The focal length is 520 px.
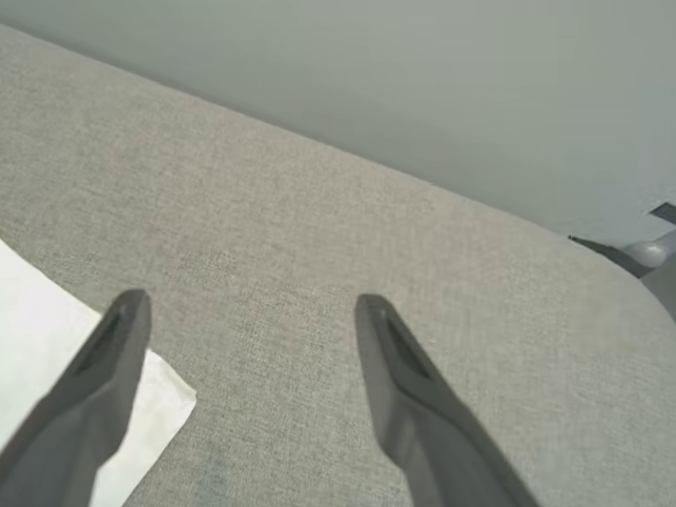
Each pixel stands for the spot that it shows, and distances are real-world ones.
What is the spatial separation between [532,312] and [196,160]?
0.218m

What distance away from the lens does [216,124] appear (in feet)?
1.033

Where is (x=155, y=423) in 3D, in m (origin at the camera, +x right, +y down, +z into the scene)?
(-0.074, 0.070, 0.199)

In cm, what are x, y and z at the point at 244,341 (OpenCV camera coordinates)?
(-4.4, 4.2, 23.9)

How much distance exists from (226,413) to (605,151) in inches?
17.60

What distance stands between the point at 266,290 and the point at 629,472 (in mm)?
219

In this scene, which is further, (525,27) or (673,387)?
(525,27)

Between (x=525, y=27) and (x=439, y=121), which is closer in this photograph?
(x=525, y=27)

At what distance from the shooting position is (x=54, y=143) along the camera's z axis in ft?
0.828

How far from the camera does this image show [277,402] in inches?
9.11

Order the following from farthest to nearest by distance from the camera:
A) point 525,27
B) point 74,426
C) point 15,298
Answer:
point 525,27
point 15,298
point 74,426

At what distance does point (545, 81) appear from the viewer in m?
0.470

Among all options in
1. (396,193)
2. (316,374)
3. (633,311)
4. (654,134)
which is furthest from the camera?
(654,134)

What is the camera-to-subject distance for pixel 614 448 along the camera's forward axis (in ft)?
1.008

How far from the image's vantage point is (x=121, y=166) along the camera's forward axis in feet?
0.860

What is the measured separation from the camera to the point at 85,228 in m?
0.233

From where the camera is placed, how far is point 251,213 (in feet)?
0.927

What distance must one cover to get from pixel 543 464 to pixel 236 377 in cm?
16.3

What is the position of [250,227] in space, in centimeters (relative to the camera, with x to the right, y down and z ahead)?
(-4.8, -1.4, 27.6)

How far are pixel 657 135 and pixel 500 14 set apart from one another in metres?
0.182

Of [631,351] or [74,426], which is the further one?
[631,351]

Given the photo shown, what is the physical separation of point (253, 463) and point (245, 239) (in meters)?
0.113

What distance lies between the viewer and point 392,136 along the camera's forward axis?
1.795ft
